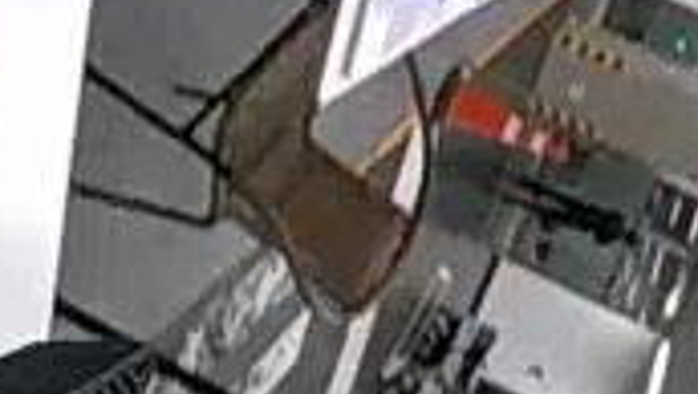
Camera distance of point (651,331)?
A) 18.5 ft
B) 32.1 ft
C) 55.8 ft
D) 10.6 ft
B
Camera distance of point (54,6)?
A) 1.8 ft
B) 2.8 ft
A
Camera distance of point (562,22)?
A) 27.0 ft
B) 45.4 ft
A
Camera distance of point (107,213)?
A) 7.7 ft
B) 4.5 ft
A
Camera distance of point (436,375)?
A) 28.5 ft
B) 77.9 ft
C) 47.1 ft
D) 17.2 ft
A
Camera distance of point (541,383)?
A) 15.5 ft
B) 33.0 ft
B
